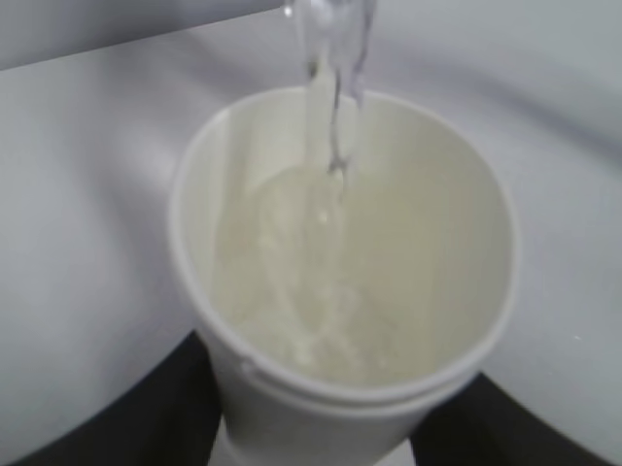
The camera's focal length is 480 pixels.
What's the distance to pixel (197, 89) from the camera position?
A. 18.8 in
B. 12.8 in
B. 12.8 in
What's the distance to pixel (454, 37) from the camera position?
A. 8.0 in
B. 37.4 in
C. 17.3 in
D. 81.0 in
C. 17.3 in
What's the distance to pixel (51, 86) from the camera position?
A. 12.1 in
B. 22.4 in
A. 12.1 in
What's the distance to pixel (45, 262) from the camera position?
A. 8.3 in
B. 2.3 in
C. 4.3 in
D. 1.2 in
A. 8.3 in
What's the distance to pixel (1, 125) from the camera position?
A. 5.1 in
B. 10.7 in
B. 10.7 in
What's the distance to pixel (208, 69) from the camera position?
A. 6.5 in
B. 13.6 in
B. 13.6 in
